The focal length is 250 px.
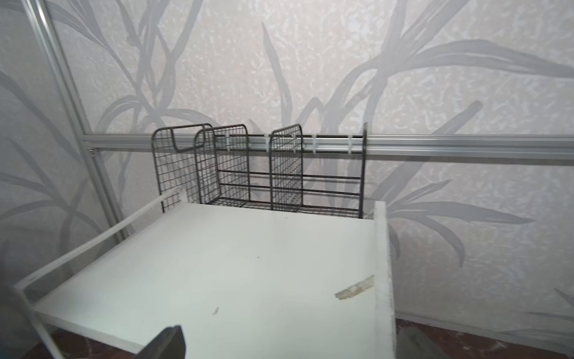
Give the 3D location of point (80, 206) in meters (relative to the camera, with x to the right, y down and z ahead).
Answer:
(-0.596, 0.075, 0.728)

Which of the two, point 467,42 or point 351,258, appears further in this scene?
point 467,42

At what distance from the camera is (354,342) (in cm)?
16.4

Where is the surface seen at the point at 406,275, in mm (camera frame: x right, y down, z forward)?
(278, 209, 570)

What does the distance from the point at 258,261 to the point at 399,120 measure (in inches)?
14.62

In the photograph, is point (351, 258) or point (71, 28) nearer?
point (351, 258)

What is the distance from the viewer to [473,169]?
458 millimetres

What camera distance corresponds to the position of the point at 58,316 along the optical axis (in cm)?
20.4

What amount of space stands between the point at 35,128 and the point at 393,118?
2.740 ft

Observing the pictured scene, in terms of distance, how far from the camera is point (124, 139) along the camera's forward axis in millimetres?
678

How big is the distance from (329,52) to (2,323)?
91.8 centimetres

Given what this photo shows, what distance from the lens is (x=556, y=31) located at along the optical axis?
1.199ft

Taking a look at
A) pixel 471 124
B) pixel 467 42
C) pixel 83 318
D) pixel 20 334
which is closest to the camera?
pixel 83 318

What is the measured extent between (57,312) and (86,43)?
0.66 m

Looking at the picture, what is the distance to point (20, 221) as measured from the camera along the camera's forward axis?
607mm

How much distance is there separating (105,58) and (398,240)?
0.81m

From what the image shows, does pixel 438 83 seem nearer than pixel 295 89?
Yes

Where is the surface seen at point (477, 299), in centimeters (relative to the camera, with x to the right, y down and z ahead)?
(41.9, 24.7, 53.4)

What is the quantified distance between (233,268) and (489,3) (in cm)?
49.4

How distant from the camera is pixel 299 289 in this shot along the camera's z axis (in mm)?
209

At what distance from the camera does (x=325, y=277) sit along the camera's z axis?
21.9 centimetres

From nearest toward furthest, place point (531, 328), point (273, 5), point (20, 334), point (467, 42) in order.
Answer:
point (467, 42)
point (273, 5)
point (531, 328)
point (20, 334)

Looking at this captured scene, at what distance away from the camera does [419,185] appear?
0.50 meters
